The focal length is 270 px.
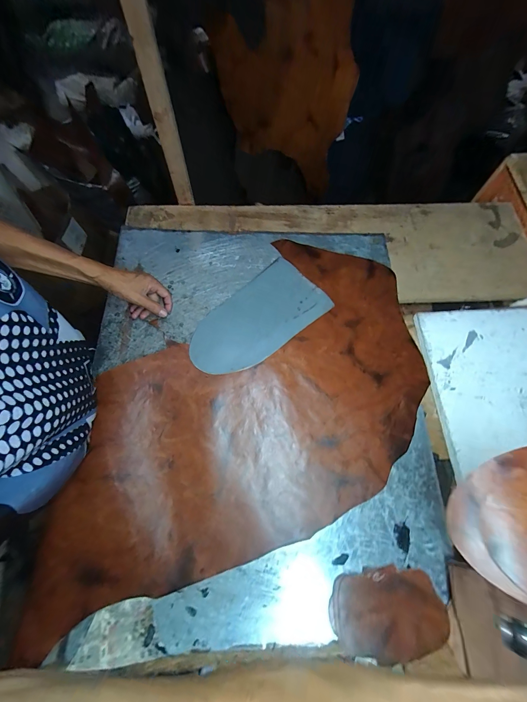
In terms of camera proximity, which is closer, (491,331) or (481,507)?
(481,507)

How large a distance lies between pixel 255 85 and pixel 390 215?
904 mm

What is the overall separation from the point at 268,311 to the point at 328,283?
0.505 ft

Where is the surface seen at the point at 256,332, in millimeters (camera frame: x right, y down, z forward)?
(-13, -37, 568)

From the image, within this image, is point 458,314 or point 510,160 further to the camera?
point 510,160

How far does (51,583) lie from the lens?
0.393 metres

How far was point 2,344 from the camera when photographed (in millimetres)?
277

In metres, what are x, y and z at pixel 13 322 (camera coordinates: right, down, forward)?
(-0.264, -0.030, 0.289)

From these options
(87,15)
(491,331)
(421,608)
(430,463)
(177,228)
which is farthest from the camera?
(87,15)

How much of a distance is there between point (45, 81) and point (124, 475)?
159.2 centimetres

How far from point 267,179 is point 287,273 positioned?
3.280 feet

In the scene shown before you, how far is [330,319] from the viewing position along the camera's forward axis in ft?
1.914

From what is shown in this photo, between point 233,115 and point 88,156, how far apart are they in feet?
2.163

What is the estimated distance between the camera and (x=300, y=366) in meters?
0.543

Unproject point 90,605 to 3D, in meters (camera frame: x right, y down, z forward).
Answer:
(-0.243, 0.357, 0.384)

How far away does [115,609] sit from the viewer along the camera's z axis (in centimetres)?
39.0

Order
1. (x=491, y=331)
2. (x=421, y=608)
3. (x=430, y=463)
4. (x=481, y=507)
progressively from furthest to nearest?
(x=491, y=331) > (x=430, y=463) > (x=421, y=608) > (x=481, y=507)

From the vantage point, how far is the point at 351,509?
460 millimetres

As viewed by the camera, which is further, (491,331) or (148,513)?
(491,331)

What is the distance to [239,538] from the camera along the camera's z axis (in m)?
0.431

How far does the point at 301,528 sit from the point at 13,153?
191.6 cm

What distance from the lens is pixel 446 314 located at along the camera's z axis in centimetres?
58.6

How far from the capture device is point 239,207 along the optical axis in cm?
67.7
